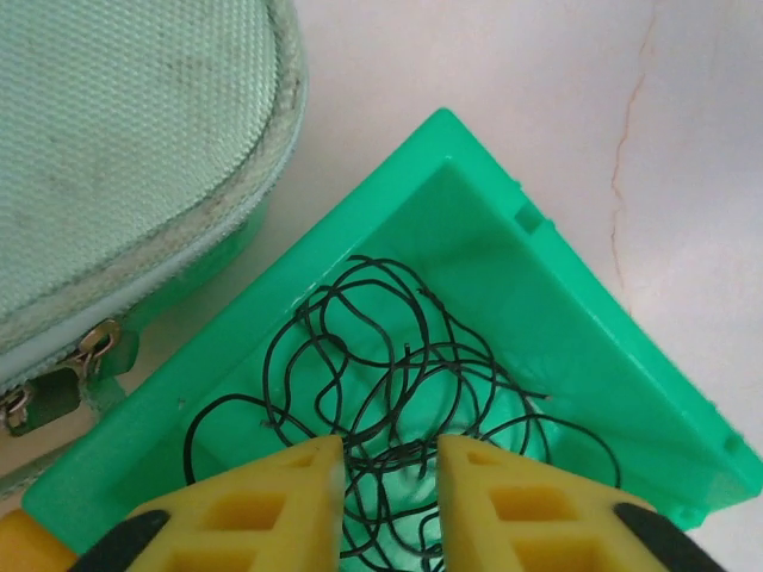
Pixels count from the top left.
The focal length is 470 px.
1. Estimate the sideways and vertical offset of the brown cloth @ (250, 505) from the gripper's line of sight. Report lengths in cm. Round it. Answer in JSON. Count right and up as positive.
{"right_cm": null, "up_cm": null}
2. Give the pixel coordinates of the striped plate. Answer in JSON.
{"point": null}
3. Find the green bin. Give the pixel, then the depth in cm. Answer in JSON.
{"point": [620, 346], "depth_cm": 12}
